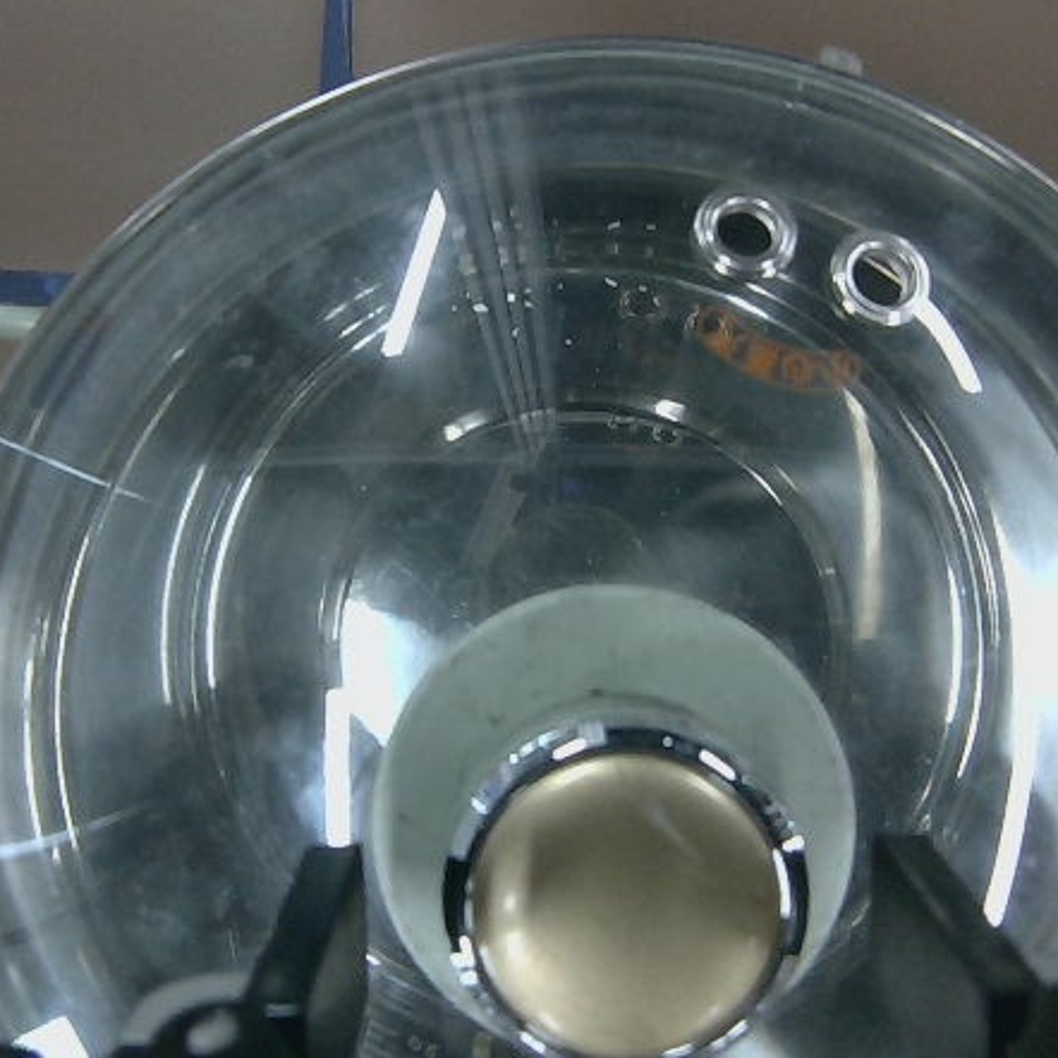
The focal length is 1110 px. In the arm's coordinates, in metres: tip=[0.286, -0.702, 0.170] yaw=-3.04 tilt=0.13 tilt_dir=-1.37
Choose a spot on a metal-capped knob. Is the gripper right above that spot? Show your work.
Metal-capped knob: pixel (628, 894)
Where the gripper would land: (613, 884)
Error right in the image ≈ 0.000 m
Error up in the image ≈ 0.009 m
Image right, in the arm's axes = (cos(yaw), sin(yaw)) = (cos(-3.04), sin(-3.04)) = (-0.995, -0.101)
Image up, in the arm's axes = (-sin(yaw), cos(yaw)) = (0.101, -0.995)
Move = error right · image right + error up · image up = 0.000 · (-0.995, -0.101) + 0.009 · (0.101, -0.995) = (0.001, -0.009) m
Goal = tip + move = (0.286, -0.702) + (0.001, -0.009) = (0.287, -0.711) m
Length of the move = √(0.001² + (-0.009)²) = 0.009 m
Lined up (within 0.02 m)? 0.009 < 0.02, so yes
